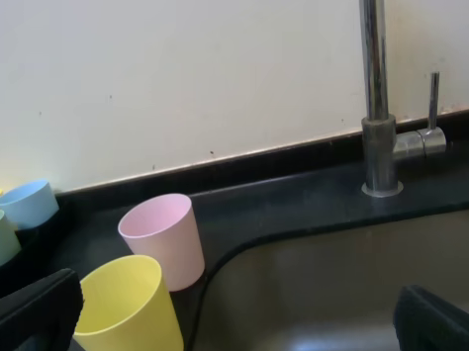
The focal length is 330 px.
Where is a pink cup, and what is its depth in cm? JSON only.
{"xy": [145, 236], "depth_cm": 29.4}
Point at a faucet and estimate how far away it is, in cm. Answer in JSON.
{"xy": [390, 147], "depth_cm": 36.6}
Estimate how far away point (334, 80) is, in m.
0.44
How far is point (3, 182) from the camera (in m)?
0.54
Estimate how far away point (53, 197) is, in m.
0.51
